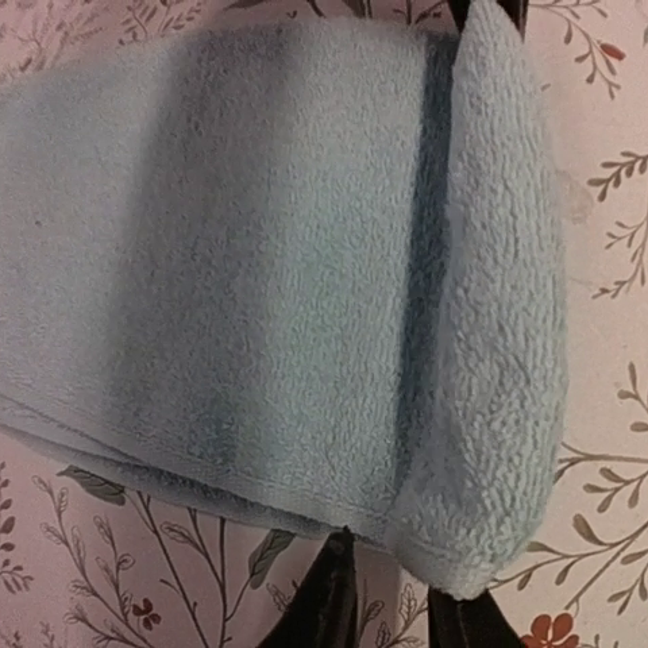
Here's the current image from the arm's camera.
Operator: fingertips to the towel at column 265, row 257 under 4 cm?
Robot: no
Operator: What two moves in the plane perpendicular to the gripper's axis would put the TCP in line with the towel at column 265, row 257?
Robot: left 3.6 cm; up 4.8 cm
